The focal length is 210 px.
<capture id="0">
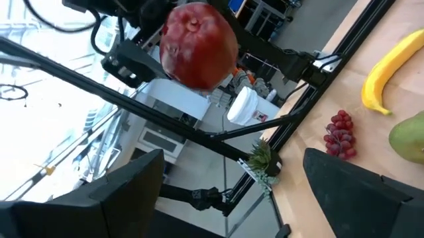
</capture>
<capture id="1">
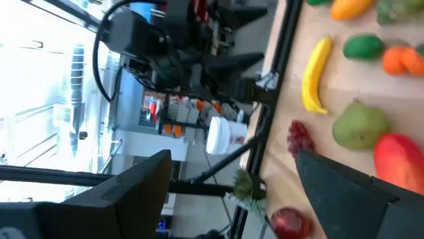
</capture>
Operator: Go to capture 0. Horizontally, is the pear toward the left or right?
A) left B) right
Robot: B
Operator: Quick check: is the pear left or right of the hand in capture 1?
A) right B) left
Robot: A
